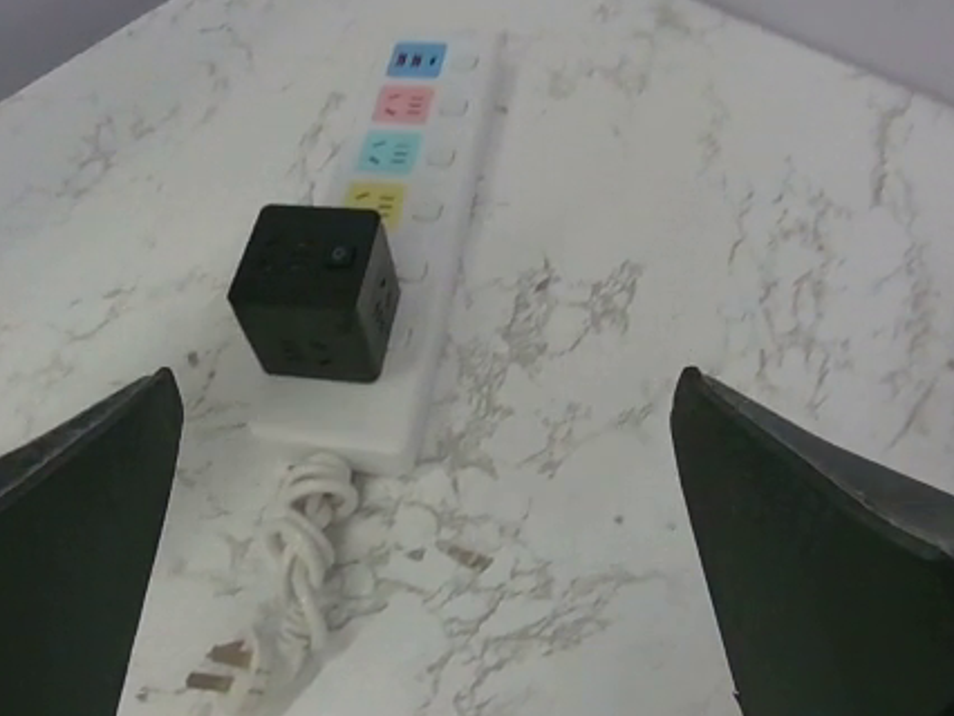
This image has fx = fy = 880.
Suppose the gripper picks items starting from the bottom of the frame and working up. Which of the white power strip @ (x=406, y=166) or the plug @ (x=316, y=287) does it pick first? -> the plug
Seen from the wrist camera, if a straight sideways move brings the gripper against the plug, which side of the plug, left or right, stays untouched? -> left
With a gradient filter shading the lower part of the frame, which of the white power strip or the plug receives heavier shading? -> the plug
